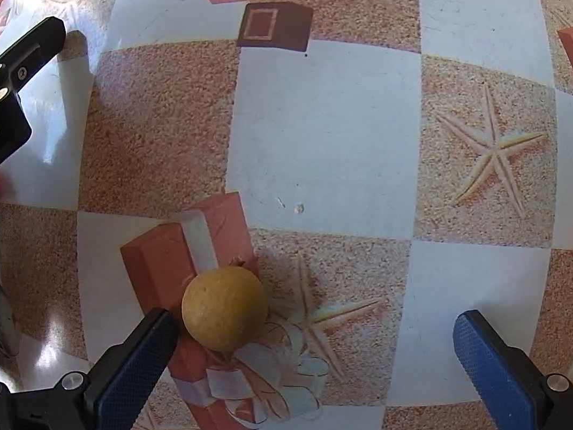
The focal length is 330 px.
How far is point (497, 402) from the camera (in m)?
0.074
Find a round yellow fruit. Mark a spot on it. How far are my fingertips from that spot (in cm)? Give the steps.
Where the fingertips would meet: pixel (317, 306), depth ≈ 12.9 cm
Round yellow fruit: pixel (225, 308), depth ≈ 10.2 cm
Ahead = object depth - fingertip depth = 10.2 - 12.9 = -2.7 cm
Right of the fingertips ≈ -3.0 cm
Down from the fingertips ≈ -0.6 cm
Total distance = sqrt(ahead^2 + right^2 + down^2) = sqrt((-2.7)^2 + (-3.0)^2 + (-0.6)^2) = 4.1 cm
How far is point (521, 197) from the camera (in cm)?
12.2
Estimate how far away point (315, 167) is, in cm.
12.2
